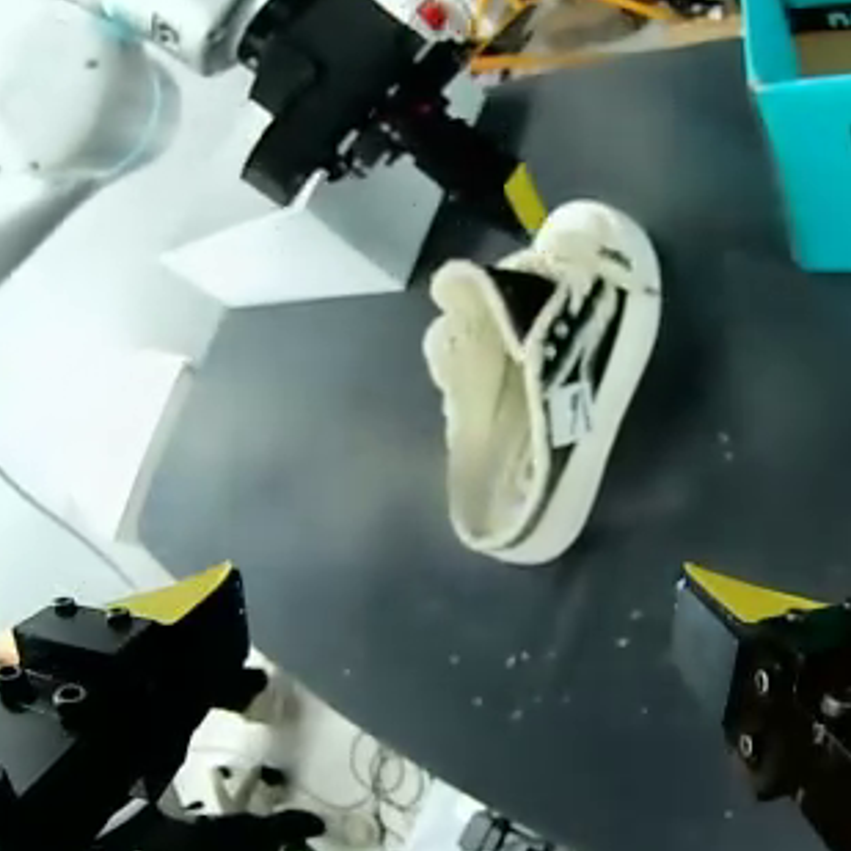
The shoe @ (x=535, y=342): how wide? A rough figure will do. Don't use digits.
Answer:
Thirteen centimetres.
Depth to the shoe @ (x=535, y=342), please. A rough figure will do. Don't use digits.
Answer:
Thirty-two centimetres.
